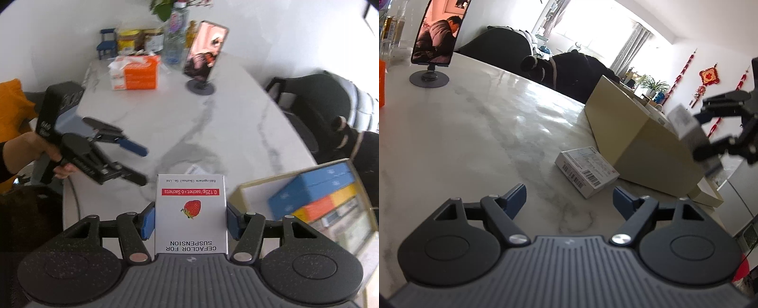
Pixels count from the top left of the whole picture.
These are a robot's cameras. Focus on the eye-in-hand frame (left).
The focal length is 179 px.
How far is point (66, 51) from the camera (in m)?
0.475
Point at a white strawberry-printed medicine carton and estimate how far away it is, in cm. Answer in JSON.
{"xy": [190, 213], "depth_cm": 11.9}
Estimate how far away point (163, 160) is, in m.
0.336
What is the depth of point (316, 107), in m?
0.881
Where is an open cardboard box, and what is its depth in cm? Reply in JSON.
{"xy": [239, 187], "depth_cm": 20.1}
